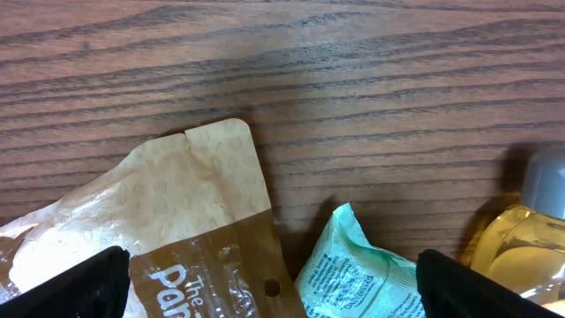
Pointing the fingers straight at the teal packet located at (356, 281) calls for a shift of 33mm right and 27mm down.
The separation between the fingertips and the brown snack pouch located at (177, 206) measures 48mm.
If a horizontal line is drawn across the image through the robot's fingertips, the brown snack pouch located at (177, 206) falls above it.
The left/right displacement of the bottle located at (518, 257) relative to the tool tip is 104mm right.
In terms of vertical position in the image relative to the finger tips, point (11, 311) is further down.
